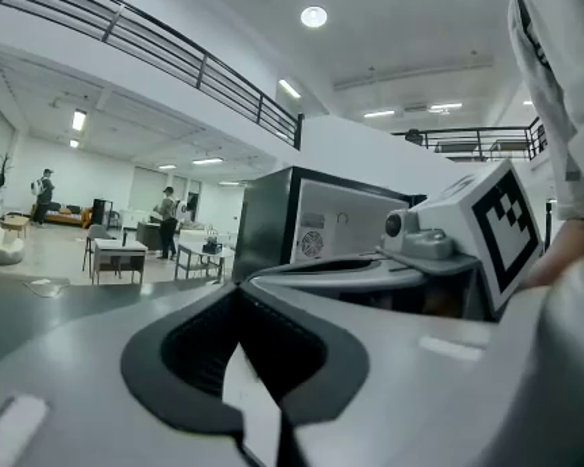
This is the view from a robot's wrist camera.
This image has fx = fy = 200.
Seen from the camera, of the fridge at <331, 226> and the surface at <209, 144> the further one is the surface at <209, 144>.
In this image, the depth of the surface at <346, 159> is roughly 448 cm.
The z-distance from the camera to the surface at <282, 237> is 41 cm.
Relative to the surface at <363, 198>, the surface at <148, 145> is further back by 331 cm.
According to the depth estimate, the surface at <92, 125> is 248 cm from the camera.
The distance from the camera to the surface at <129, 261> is 223 cm.
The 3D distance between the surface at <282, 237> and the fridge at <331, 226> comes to 36 cm.
